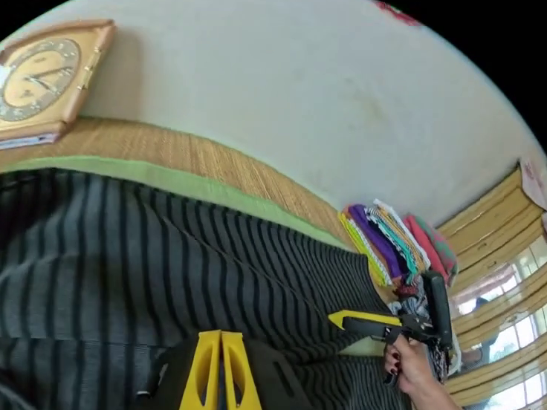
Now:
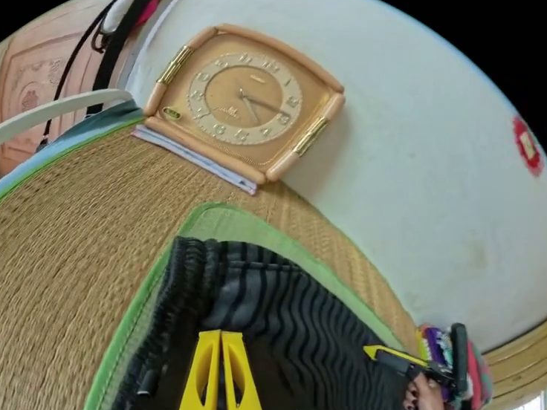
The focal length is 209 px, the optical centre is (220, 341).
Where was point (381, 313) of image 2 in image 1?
[255, 190]
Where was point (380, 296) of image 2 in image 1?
[254, 178]
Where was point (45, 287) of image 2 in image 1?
out of view
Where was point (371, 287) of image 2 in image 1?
[236, 170]
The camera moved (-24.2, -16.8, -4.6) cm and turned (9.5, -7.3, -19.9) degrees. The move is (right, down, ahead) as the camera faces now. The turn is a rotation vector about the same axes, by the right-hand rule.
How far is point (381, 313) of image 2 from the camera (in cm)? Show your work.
In image 1: (255, 190)
Lens distortion: too large to triangulate
Depth ≈ 54.9 cm
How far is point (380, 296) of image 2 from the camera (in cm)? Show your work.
In image 1: (254, 178)
Lens distortion: too large to triangulate
Depth ≈ 59.0 cm
